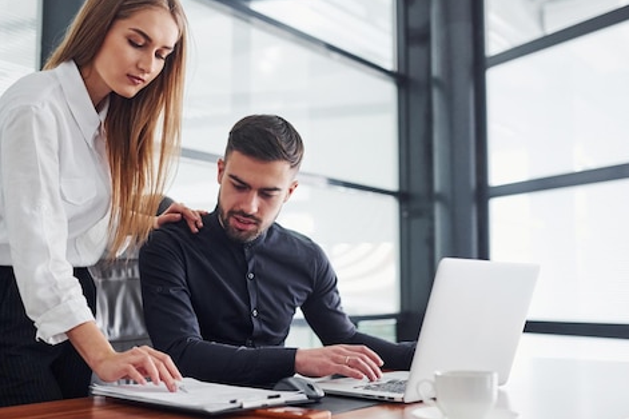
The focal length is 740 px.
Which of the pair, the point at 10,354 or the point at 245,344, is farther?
the point at 245,344

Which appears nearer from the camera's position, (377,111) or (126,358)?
(126,358)

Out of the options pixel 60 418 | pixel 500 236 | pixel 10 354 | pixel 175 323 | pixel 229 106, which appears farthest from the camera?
pixel 500 236

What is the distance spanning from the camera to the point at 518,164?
4.30m

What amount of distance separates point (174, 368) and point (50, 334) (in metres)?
0.22

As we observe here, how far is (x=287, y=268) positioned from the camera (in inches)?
81.4

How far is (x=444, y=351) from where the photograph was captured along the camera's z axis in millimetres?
1272

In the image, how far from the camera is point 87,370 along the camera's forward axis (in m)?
1.45

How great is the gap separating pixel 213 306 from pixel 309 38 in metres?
2.52

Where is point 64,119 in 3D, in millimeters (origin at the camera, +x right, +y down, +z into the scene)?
(-463, -167, 1361)

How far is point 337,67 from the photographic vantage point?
4.30 meters

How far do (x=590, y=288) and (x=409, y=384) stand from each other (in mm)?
2936

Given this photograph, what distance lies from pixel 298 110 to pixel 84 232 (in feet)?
8.59

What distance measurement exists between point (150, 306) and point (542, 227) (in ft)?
9.75

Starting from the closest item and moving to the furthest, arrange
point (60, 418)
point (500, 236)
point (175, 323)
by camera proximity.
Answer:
point (60, 418) < point (175, 323) < point (500, 236)

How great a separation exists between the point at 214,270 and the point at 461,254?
276 cm

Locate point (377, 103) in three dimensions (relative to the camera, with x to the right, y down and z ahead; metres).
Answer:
(0.39, -0.66, 4.62)

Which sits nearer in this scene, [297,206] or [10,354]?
[10,354]

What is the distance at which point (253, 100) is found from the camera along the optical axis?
3.67 meters

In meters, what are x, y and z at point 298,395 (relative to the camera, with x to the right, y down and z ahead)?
(-0.03, 0.31, 1.21)

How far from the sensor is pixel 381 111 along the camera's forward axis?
4645 mm

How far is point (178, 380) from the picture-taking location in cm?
116

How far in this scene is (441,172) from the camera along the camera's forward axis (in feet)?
14.8
